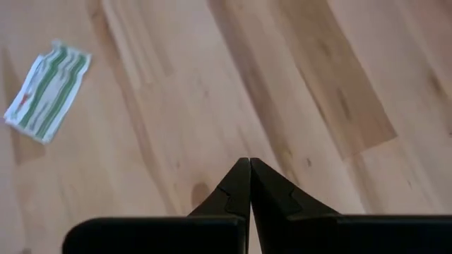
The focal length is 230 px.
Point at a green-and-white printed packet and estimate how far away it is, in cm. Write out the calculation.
Position in the image: (37, 111)
Edge pixels: (24, 134), (71, 47)
Span in the image = sqrt((71 - 24)^2 + (134 - 47)^2) = 99 px
True span ≈ 8.9 cm
Depth = focal length * true span / span in the image = 230 * 8.9 / 99 = 20.7 cm
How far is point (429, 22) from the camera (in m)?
0.172
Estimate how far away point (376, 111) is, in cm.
17.0
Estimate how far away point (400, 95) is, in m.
0.169
